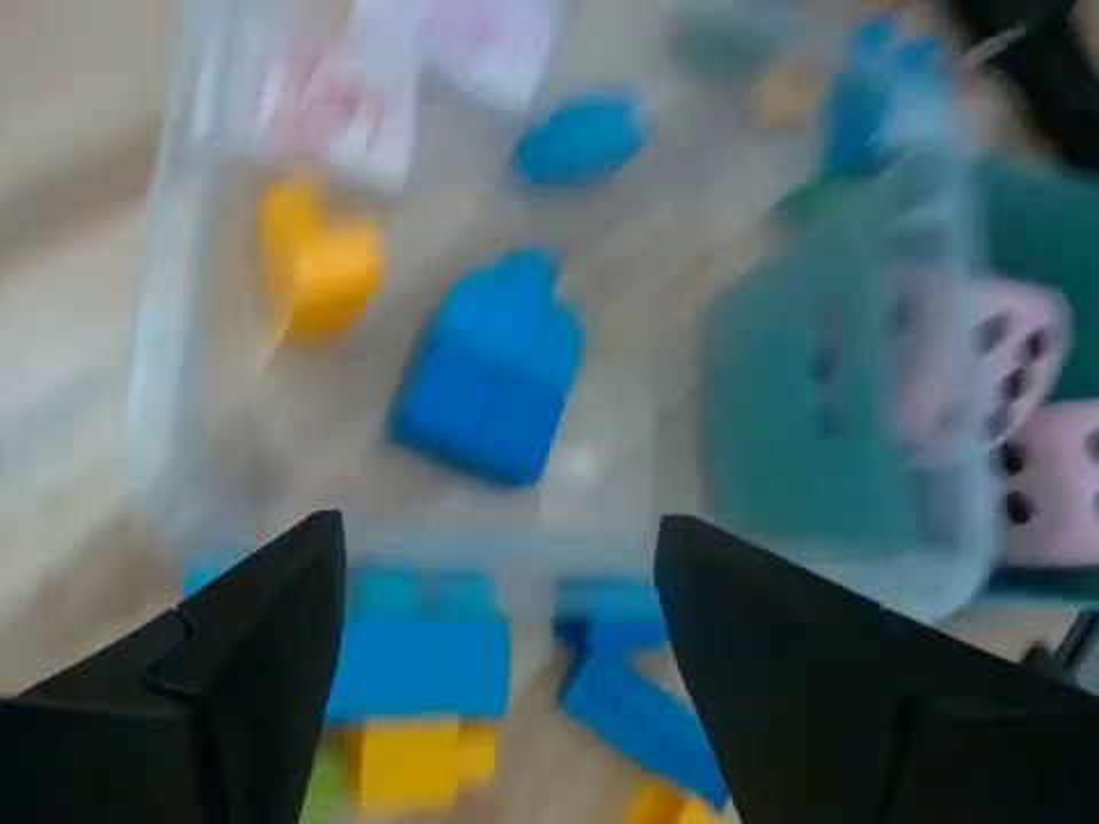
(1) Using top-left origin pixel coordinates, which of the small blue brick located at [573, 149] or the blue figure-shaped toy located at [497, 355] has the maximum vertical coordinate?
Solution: the blue figure-shaped toy
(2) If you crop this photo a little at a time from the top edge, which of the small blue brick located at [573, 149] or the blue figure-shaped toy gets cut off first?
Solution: the small blue brick
